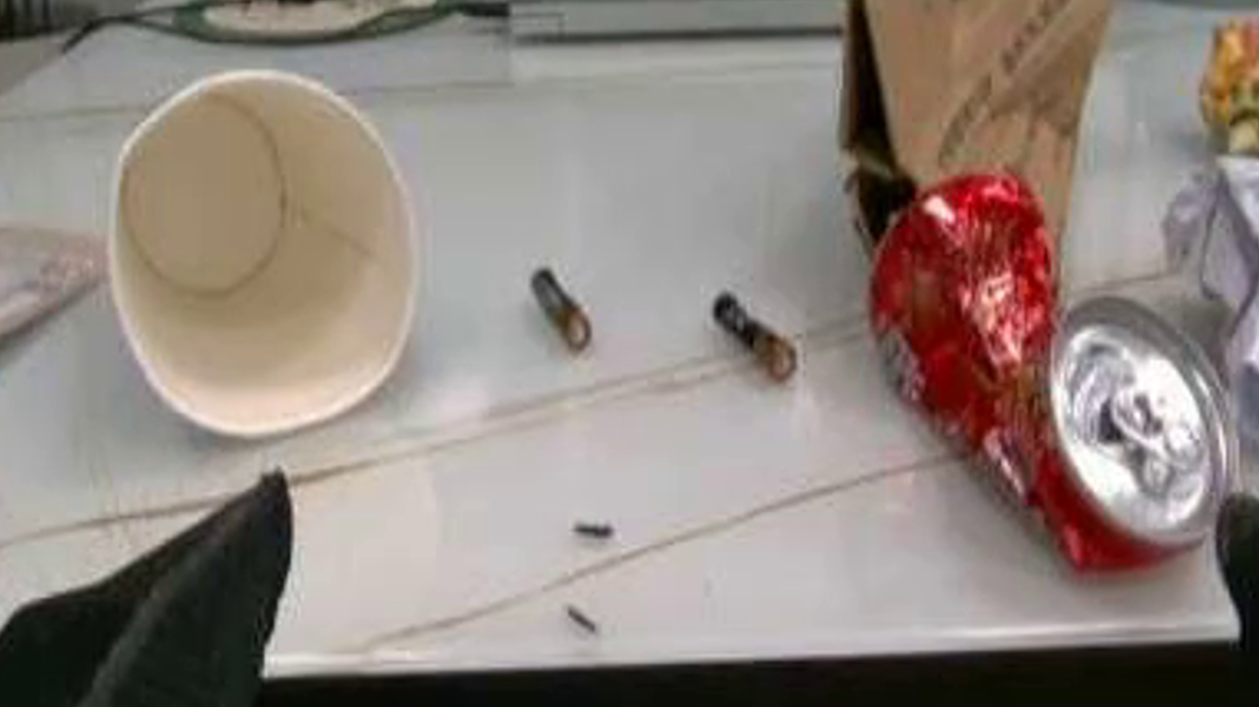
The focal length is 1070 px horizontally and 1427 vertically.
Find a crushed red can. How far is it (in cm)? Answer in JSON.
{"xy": [1045, 381], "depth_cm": 27.1}
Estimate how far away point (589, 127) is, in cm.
56.9
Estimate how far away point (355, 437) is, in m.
0.331
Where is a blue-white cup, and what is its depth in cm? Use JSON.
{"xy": [269, 249], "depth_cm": 35.1}
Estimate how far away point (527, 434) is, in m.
0.331
